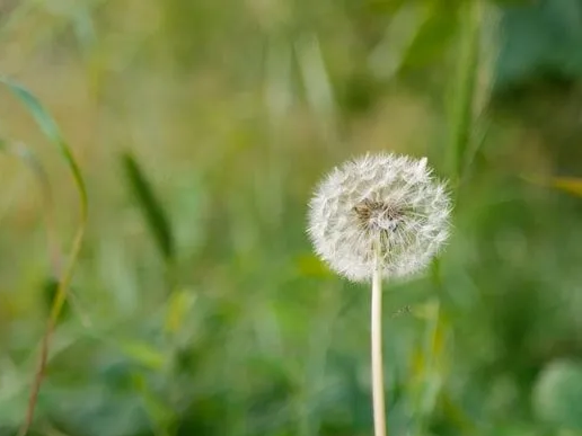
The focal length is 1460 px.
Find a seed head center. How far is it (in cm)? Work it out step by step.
Position in the image: (378, 215)
Endpoints: (354, 210), (400, 221)
Size in the image = sqrt((400 - 354)**2 + (221 - 210)**2) = 47 px
True size ~ 1.4 cm
Depth = focal length * true size / size in the image = 1460 * 1.4 / 47 = 43.5 cm
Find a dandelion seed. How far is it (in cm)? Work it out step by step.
Position in the image: (379, 216)
Endpoints: (308, 232), (450, 202)
Size in the image = sqrt((450 - 308)**2 + (232 - 202)**2) = 145 px
True size ~ 4.3 cm
Depth = focal length * true size / size in the image = 1460 * 4.3 / 145 = 43.3 cm
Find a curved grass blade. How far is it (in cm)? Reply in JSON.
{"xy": [73, 168], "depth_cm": 55.3}
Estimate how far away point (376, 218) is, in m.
0.432
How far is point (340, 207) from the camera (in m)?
0.440
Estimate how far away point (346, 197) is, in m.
0.441
